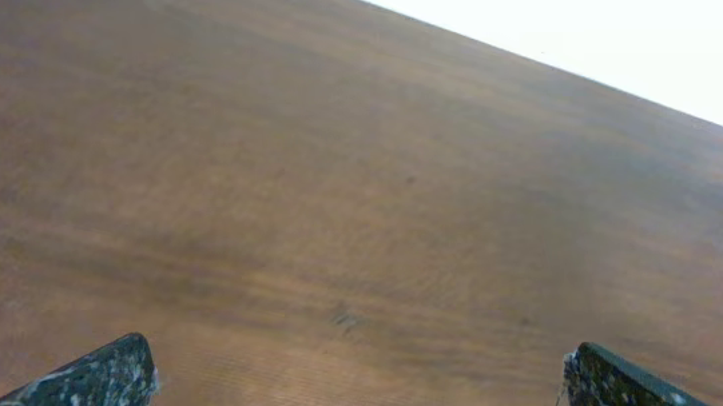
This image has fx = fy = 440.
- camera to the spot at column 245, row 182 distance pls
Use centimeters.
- 27.7cm
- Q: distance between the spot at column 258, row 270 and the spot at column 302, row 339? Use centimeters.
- 4.6cm
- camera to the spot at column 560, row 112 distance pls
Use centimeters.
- 46.4cm
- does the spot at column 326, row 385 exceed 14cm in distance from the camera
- yes
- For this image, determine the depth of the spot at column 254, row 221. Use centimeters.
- 25.8cm
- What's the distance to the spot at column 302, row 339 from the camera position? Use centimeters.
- 21.6cm
